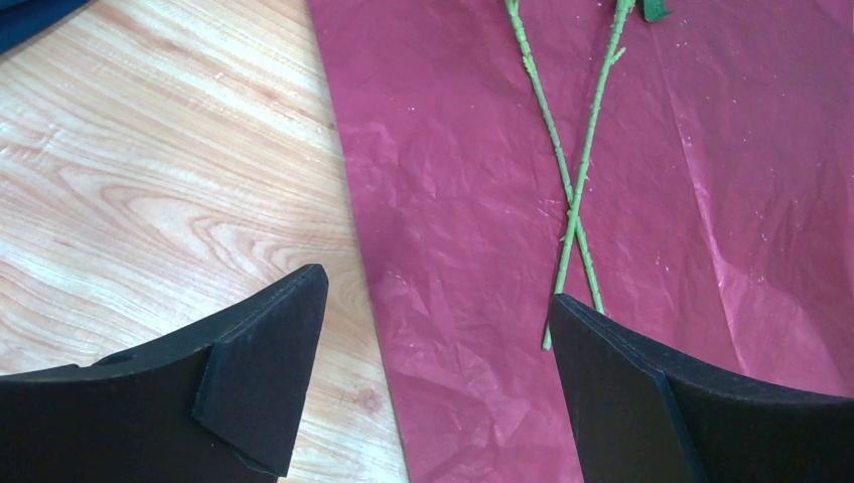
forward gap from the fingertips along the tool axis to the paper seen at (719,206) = 6.6 in.
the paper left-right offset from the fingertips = Right 8.9 in.
